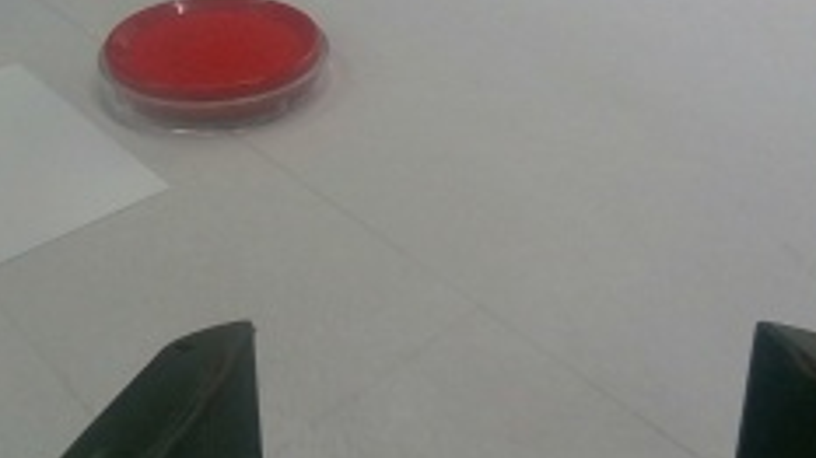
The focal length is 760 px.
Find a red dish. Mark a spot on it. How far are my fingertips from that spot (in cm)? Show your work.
Where the fingertips would meet: pixel (493, 375), depth ≈ 11.2 cm
Red dish: pixel (208, 61), depth ≈ 26.3 cm
Forward = object depth - fingertip depth = 26.3 - 11.2 = 15.1 cm
Right of the fingertips ≈ -8.7 cm
Down from the fingertips ≈ -10.0 cm
Total distance = √(forward² + right² + down²) = √(15.1² + (-8.7)² + (-10.0)²) = 20.1 cm
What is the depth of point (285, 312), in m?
0.20
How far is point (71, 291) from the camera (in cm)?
20.0
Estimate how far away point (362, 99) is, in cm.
27.5
